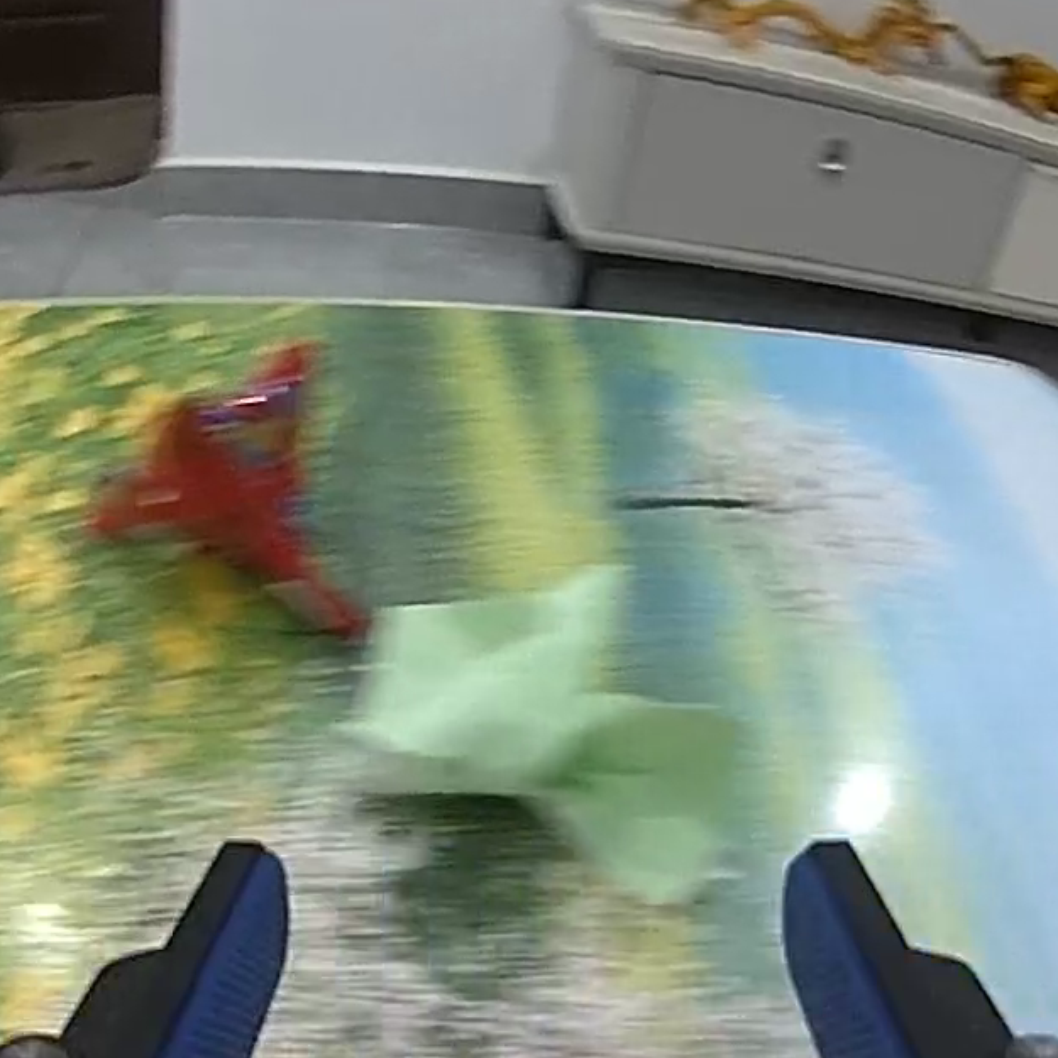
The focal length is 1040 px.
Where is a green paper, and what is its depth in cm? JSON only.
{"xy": [481, 696], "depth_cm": 22.7}
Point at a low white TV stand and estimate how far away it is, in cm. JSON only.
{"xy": [782, 161], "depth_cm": 127.9}
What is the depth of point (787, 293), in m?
1.62
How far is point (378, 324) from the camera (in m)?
0.41
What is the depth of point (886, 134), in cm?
125.8
